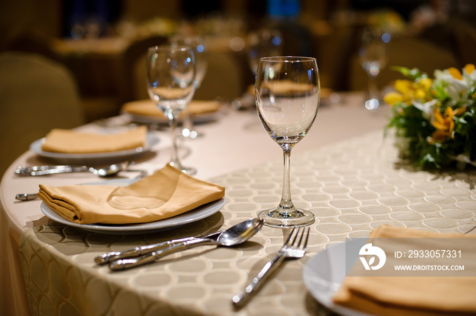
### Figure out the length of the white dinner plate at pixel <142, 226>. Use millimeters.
about 193 mm

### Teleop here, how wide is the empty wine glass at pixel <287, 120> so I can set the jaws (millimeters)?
about 58 mm

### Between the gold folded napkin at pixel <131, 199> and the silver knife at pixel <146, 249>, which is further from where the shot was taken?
the gold folded napkin

